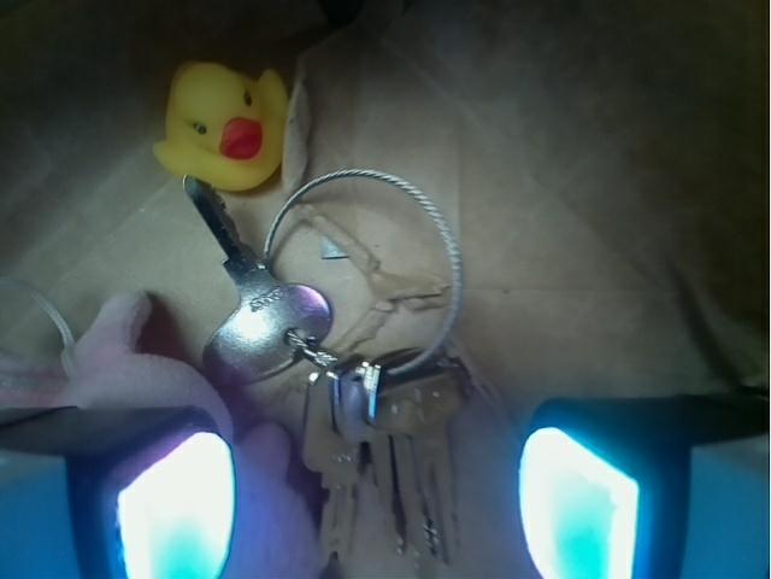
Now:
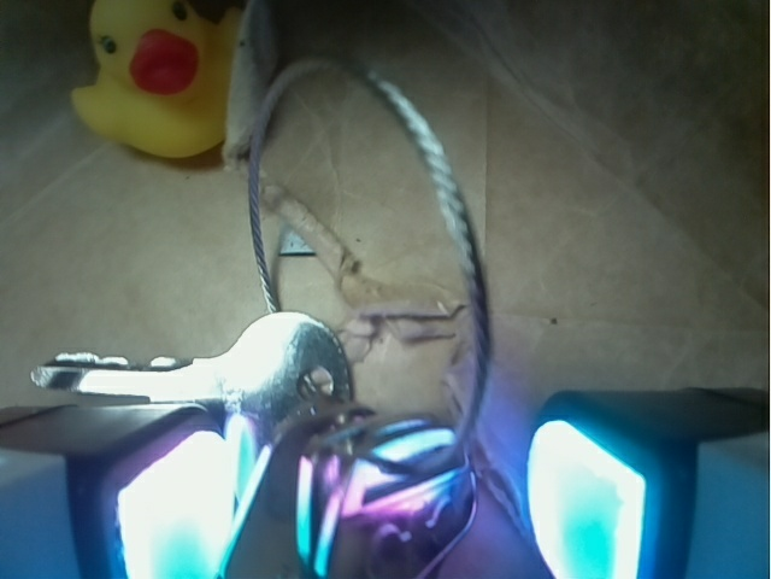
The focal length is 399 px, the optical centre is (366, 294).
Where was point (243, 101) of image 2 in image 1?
[292, 154]
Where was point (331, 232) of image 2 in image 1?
[359, 243]
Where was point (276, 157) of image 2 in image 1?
[312, 187]
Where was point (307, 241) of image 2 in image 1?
[342, 249]
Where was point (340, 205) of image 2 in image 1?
[361, 221]
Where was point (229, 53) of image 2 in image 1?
[281, 120]
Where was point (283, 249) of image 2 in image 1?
[325, 254]
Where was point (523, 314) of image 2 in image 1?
[486, 288]
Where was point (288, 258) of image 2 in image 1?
[329, 260]
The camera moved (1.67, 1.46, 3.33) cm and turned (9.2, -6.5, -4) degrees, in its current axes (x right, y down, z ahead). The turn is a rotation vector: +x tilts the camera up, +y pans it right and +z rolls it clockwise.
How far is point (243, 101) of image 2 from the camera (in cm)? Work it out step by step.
Same point in image 1: (292, 154)
Lens distortion: small
Corrected for the turn = (292, 154) rotated by (-9.2, 6.5, 4) degrees = (347, 221)
Shift in y = 221 - 101 = 120 px
Pixels from centre = 221 - 294 = -73 px
Depth = (focal length * move down - pixels from centre * move ahead) / shift = (399 * 1.46 - (-73) * 3.33) / 120 = (582.54 - (-243.09)) / 120 = 825.63 / 120 = 6.9 cm
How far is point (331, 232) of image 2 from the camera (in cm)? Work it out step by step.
Same point in image 1: (359, 243)
Lens distortion: small
Corrected for the turn = (359, 243) rotated by (-9.2, 6.5, 4) degrees = (406, 308)
Shift in y = 308 - 232 = 76 px
Pixels from centre = 308 - 294 = 14 px
Depth = (focal length * move down - pixels from centre * move ahead) / shift = (399 * 1.46 - 14 * 3.33) / 76 = (582.54 - 46.62) / 76 = 535.92 / 76 = 7.1 cm
